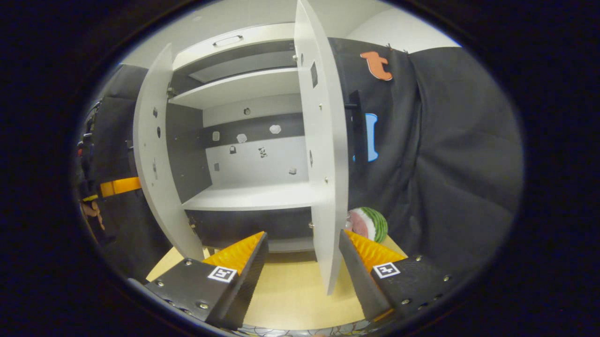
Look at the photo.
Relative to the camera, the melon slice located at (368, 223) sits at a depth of 60.6 cm.
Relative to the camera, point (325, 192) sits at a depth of 21.9 cm.
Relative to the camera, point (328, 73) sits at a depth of 12.5 cm.
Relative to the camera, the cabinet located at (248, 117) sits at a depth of 58.2 cm.
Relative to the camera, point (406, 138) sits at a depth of 68.0 cm.
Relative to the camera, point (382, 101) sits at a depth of 65.0 cm.
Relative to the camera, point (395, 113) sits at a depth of 66.2 cm.
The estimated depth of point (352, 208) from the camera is 82.2 cm.
